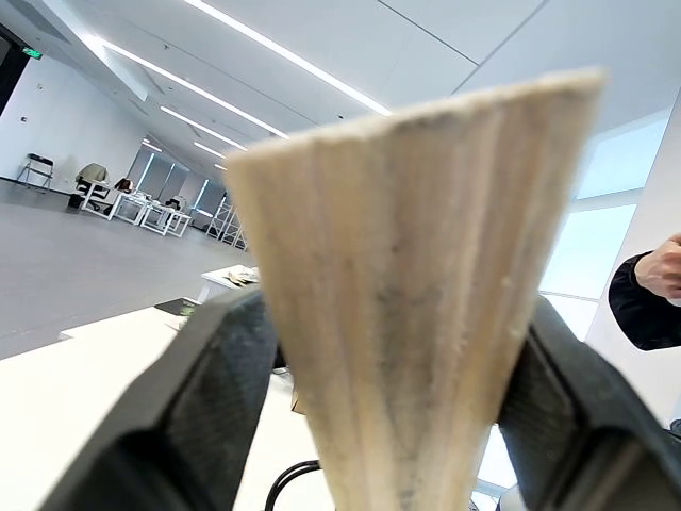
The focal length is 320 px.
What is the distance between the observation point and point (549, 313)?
0.07m

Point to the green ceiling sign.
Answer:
[32, 51]

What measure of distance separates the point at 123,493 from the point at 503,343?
6.7 cm

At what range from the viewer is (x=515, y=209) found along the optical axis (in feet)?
0.17

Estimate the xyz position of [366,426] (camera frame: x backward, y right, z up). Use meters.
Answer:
(-0.071, 0.003, -0.034)

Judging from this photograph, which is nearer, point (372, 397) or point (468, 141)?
point (468, 141)

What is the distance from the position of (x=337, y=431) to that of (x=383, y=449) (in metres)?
0.01

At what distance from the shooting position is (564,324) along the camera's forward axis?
0.06 meters

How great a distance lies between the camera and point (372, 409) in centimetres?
6.8

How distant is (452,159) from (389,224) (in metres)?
0.01

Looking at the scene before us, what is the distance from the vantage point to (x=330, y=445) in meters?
0.08

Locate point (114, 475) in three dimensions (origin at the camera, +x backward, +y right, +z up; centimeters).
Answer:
(-4.6, -3.4, -2.9)

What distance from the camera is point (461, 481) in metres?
0.08

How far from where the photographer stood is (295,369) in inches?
2.71

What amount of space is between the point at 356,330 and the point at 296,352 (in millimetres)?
15

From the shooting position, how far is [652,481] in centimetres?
4.3
